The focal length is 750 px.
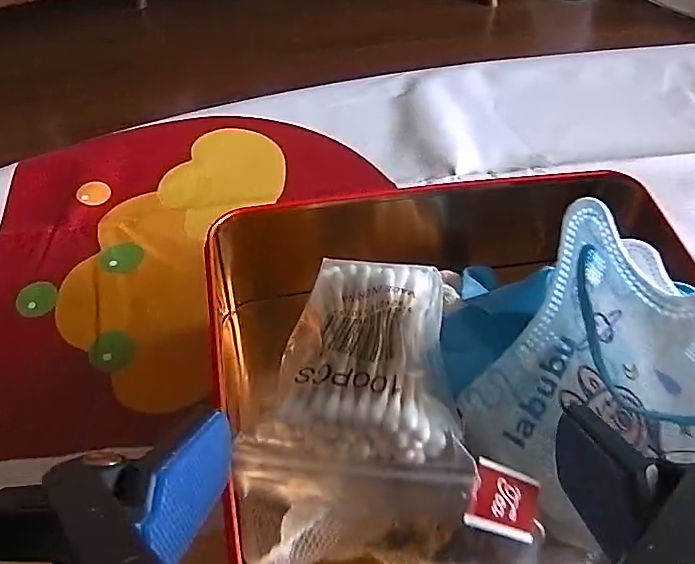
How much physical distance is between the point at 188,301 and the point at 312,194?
0.09 m

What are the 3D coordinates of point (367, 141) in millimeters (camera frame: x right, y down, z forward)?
(11, -79, 416)

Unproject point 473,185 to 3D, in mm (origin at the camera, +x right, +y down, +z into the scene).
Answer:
(50, -39, 296)

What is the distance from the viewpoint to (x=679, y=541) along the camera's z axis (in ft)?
0.24

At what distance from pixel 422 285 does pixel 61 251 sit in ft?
0.65

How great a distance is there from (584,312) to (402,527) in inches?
3.20

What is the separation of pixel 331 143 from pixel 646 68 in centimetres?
23.5

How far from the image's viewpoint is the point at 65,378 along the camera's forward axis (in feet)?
0.99

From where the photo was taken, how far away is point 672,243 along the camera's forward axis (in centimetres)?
27.4

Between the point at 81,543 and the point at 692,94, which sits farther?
the point at 692,94

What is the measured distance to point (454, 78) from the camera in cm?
46.0

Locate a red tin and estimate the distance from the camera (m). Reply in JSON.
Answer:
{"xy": [423, 193], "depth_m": 0.294}

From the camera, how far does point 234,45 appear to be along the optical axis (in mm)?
1429

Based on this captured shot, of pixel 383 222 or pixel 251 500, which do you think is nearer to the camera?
pixel 251 500

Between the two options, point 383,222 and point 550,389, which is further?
point 383,222

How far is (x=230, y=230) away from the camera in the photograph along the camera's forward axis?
0.936 feet

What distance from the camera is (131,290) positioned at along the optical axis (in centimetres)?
33.6

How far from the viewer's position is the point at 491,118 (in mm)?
431

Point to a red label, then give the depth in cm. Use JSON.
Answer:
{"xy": [502, 499], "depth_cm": 19.7}

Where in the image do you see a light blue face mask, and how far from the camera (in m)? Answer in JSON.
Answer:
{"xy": [653, 364], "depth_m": 0.195}

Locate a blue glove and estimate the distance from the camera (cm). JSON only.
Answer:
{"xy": [483, 315], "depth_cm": 26.0}
